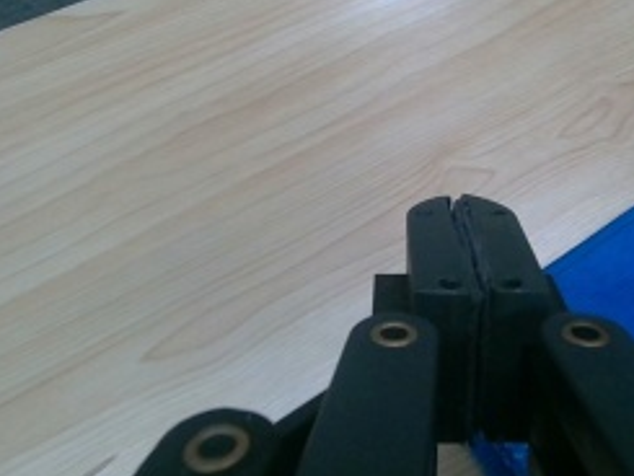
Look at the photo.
> From the camera, how far is point (24, 316) in inches? Return JSON.
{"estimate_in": 9}
> what is distance of point (182, 125) to the camera
[inches] Return JSON.
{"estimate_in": 10}
> Work out how far point (166, 29) is from point (477, 135). [inches] Return JSON.
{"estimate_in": 6}
> What distance is point (166, 29) from the camera at in inches? Return JSON.
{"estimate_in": 11}
> Depth of point (402, 267) from the viewer in inches? Return JSON.
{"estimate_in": 9}
> Depth comparison between point (120, 358) and point (539, 71): which is farther? Return JSON.
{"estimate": "point (539, 71)"}
> Camera distance of point (477, 135) in inches? Return JSON.
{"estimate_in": 10}
